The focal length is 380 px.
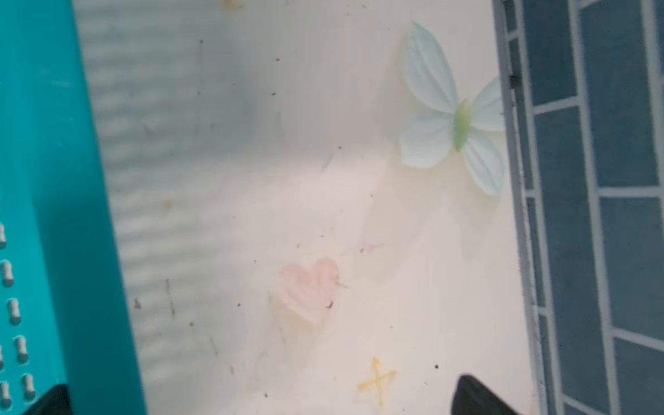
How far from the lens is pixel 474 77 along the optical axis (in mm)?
267

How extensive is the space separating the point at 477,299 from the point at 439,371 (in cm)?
4.9

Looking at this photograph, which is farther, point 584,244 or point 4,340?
point 584,244

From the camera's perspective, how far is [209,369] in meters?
0.182

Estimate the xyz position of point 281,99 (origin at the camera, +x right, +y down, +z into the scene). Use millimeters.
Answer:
(-27, -54, 199)

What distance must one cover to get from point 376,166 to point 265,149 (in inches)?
2.72

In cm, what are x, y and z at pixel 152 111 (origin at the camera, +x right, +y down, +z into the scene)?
(-8.5, -4.2, 16.5)

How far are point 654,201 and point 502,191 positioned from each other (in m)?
0.089

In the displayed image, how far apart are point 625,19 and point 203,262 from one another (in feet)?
1.003

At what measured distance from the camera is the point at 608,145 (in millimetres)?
302

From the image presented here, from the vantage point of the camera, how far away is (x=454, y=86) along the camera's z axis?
0.259 metres

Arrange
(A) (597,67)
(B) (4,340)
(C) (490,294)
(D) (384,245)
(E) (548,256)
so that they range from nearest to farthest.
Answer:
1. (B) (4,340)
2. (D) (384,245)
3. (C) (490,294)
4. (A) (597,67)
5. (E) (548,256)

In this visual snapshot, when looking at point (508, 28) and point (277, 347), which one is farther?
point (508, 28)

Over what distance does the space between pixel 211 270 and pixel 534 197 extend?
284 mm

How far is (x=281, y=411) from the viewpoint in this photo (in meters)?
0.201

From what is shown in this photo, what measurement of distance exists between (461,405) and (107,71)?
6.85 inches

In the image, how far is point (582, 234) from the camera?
1.066ft

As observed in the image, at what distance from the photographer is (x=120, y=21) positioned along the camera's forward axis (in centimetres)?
15.7

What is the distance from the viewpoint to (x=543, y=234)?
351 millimetres

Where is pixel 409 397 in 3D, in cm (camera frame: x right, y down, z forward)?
(4.2, 10.3, 24.1)

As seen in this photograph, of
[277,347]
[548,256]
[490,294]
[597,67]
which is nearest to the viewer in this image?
[277,347]

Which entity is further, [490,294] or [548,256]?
[548,256]

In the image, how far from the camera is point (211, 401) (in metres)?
0.183
